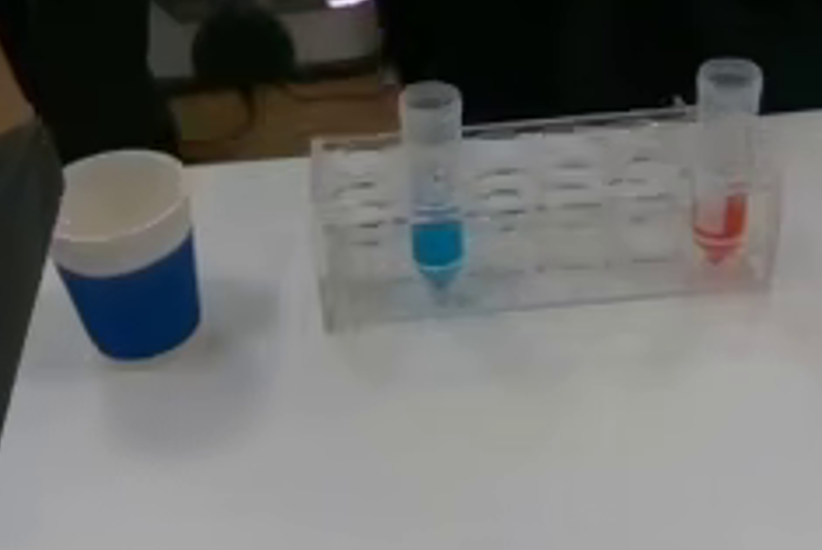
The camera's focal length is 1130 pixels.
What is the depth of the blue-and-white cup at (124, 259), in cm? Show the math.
Real span ≈ 10.6 cm
Opposite edges: (112, 152), (135, 357)
Span in the image = √((135 − 112)² + (357 − 152)²) = 206 px
Distance from the camera = focal length × real span / span in the image = 1130 × 10.6 / 206 = 58.1 cm
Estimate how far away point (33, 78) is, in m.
1.736
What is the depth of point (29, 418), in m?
0.554
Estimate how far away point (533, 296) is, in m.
0.597
